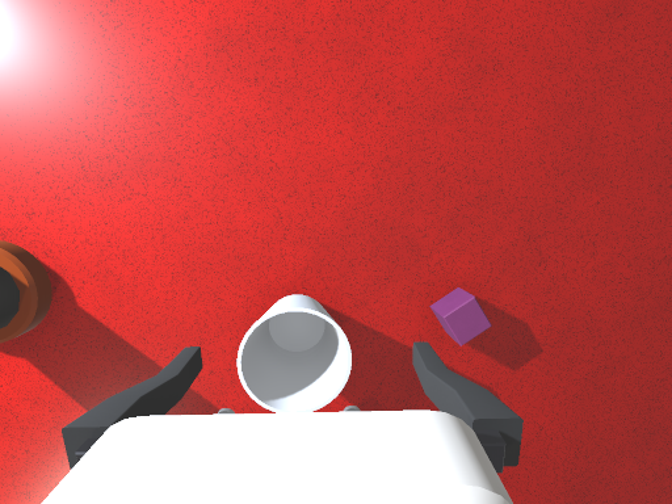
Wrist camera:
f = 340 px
**Question:** What's the camera depth reading for the cup @ (294, 357)? Use centimetres.
**Answer:** ~32.8 centimetres.

**Question:** What's the camera depth reading for the spot at pixel (613, 154)? Use centimetres.
**Answer:** ~34.1 centimetres.

**Question:** What's the camera depth reading for the spot at pixel (292, 101)? Use centimetres.
**Answer:** ~30.6 centimetres.

**Question:** What's the camera depth reading for the cube @ (461, 315)? Use centimetres.
**Answer:** ~31.4 centimetres.

**Question:** What's the camera depth reading for the spot at pixel (595, 109)? Use centimetres.
**Answer:** ~33.3 centimetres.

**Question:** What's the camera depth reading for the spot at pixel (19, 68)? Use centimetres.
**Answer:** ~28.2 centimetres.

